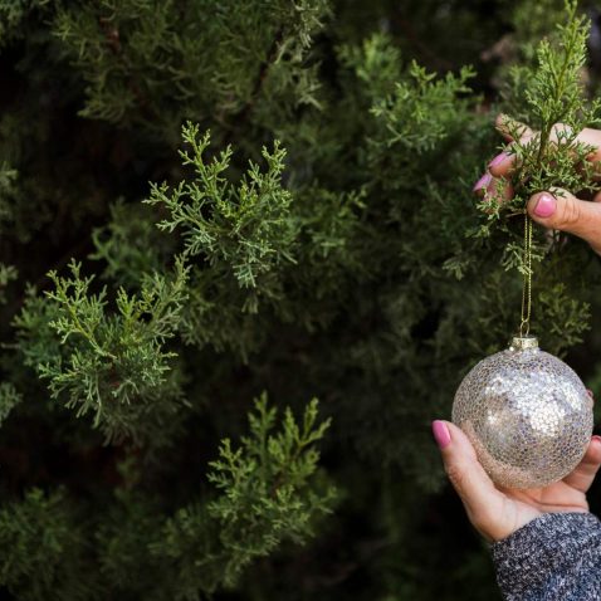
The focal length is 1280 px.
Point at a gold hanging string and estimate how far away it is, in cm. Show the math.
Pixel: (527, 281)
Edges: (524, 336), (527, 208)
Span in the image = sqrt((527 - 524)^2 + (336 - 208)^2) = 128 px
Physical span ≈ 7.3 cm
Depth = focal length * physical span / span in the image = 1280 * 7.3 / 128 = 73.0 cm
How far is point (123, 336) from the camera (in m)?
0.679
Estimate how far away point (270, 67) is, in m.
0.776
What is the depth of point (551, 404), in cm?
67.0
